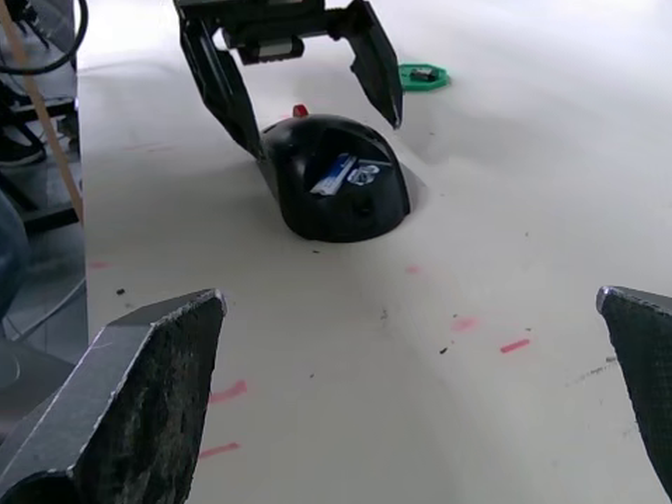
| depth reading for point (278, 215) | 26.5 cm |
| the small green dish at pixel (421, 73) z-depth | 38.9 cm |
| viewer distance to point (581, 187) | 26.6 cm |
| point (581, 134) or point (528, 246) farther away | point (581, 134) |
| sensor-to-point (191, 193) distance | 28.6 cm |
| camera depth of point (536, 358) | 17.9 cm |
| sensor-to-point (369, 173) distance | 24.9 cm |
